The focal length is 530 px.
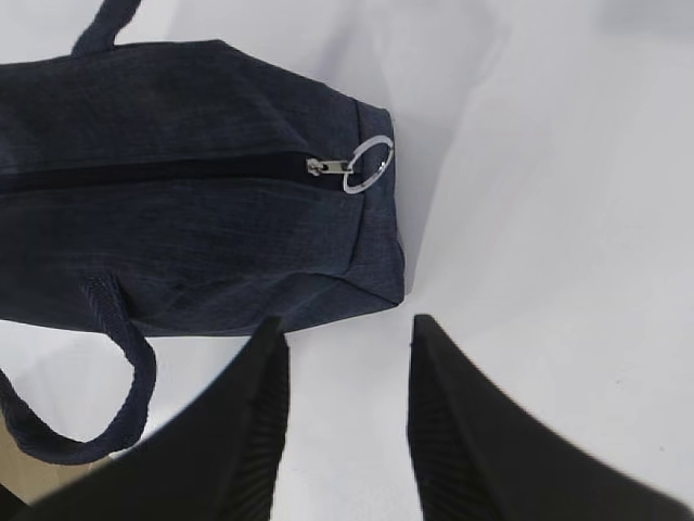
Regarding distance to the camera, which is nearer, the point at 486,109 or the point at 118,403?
the point at 486,109

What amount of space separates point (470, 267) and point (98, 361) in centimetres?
32.1

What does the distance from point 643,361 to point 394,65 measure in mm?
228

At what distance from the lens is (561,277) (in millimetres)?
296

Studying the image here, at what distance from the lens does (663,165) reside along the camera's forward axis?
280mm

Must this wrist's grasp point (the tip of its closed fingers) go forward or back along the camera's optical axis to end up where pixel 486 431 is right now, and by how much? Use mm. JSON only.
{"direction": "back", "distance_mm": 46}

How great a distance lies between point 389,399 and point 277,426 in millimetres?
243

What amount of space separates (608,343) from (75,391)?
0.414m

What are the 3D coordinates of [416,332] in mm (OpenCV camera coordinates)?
(14, 19, 111)

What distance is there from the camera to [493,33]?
324mm

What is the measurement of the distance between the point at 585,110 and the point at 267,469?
0.900 feet

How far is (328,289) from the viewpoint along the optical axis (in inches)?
10.66

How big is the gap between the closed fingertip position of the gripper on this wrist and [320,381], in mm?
246

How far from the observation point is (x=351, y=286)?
0.284 m

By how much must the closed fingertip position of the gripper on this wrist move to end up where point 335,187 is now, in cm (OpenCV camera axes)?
(-0.5, -5.0, 11.9)

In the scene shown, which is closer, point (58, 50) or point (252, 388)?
point (252, 388)

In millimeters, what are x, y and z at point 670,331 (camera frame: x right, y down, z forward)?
(163, 46, 272)

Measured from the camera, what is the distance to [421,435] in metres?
0.101

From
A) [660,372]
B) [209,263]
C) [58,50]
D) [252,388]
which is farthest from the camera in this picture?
[58,50]

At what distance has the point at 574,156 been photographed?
299 millimetres

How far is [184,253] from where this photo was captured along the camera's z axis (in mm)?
183

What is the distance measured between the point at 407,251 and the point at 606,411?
0.460ft

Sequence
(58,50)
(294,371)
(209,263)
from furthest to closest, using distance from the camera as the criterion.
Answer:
(58,50)
(294,371)
(209,263)

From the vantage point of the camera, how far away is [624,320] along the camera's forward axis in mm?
282

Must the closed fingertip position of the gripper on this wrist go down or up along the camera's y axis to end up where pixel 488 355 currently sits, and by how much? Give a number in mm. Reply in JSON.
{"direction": "down", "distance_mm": 41}

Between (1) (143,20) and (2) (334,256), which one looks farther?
(1) (143,20)

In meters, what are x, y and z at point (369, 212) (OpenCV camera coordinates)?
(0.010, -0.015, 0.278)
